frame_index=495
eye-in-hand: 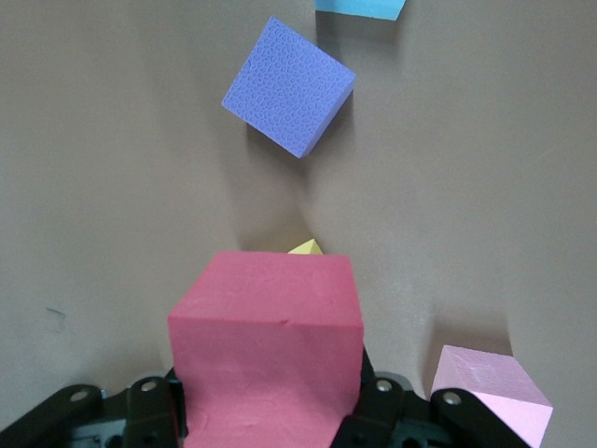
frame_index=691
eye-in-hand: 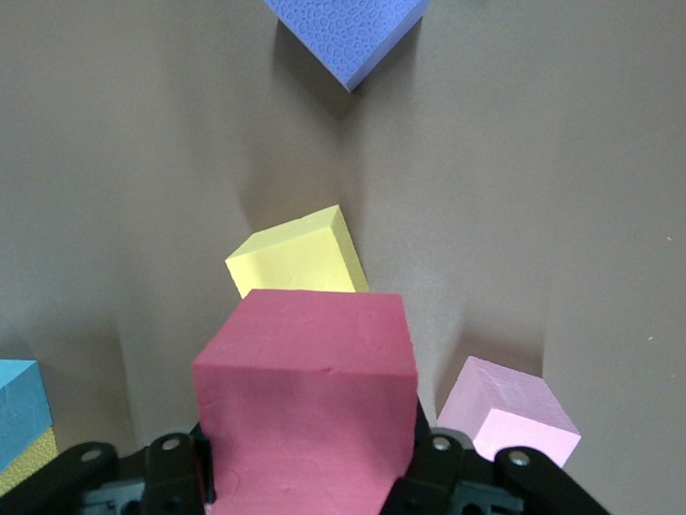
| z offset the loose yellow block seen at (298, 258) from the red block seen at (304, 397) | 11.1 cm |
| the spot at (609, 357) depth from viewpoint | 29.8 cm |
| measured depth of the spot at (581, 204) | 26.6 cm |
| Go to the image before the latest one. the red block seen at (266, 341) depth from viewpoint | 11.1 cm |
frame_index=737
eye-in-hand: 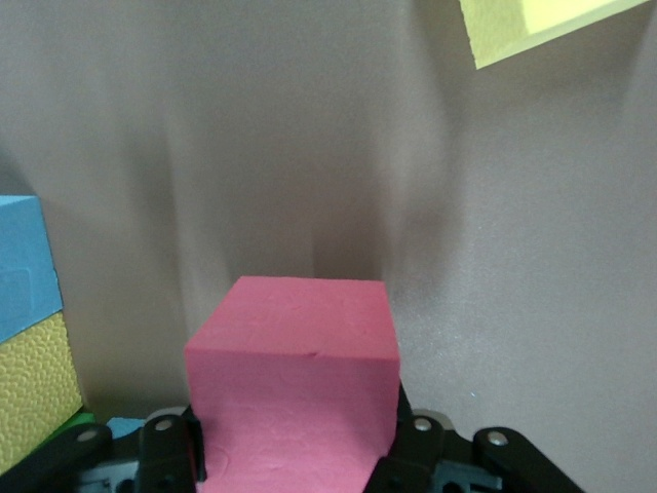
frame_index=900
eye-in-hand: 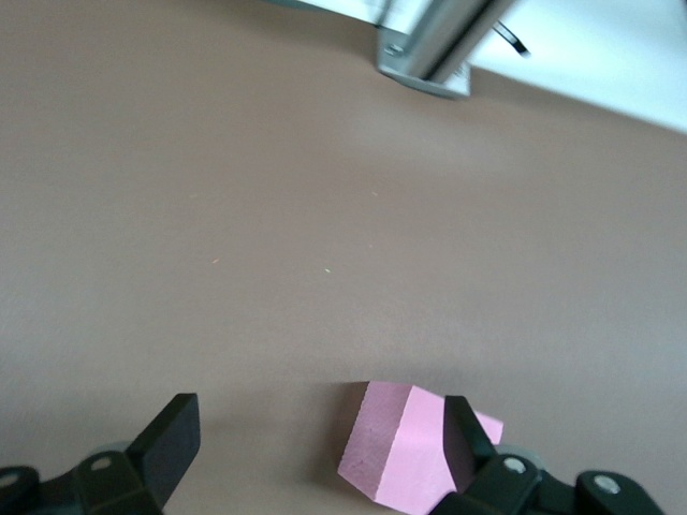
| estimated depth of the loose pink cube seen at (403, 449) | 21.1 cm |
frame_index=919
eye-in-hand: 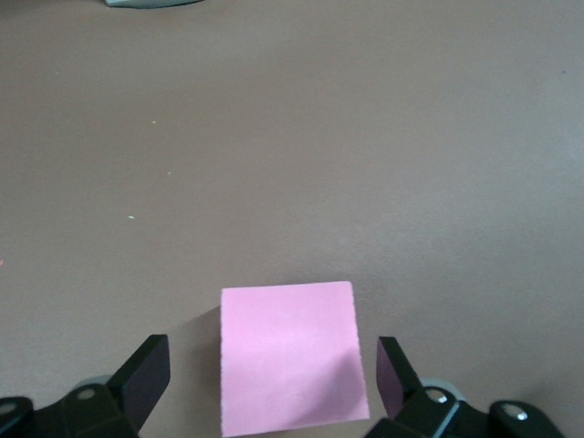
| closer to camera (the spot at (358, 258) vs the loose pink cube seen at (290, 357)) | the loose pink cube seen at (290, 357) |
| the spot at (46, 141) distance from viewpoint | 22.4 cm |
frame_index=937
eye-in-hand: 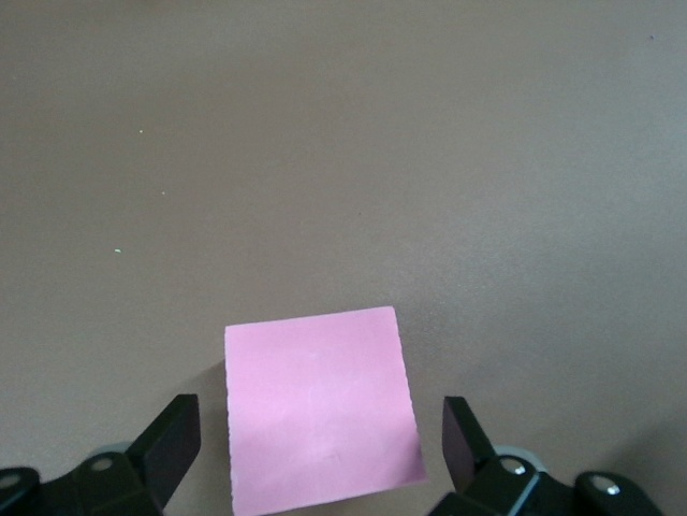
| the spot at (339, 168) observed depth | 23.6 cm |
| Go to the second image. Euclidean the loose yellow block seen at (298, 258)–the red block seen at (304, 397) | 11.9 cm |
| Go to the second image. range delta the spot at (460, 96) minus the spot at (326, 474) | 13.2 cm |
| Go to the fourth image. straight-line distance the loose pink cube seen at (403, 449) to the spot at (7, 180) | 26.4 cm |
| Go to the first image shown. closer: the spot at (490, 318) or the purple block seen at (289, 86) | the purple block seen at (289, 86) |
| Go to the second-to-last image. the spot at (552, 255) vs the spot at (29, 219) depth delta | 5.4 cm |
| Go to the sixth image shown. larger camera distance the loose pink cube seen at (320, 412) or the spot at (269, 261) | the spot at (269, 261) |
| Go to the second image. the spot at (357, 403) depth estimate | 11.1 cm |
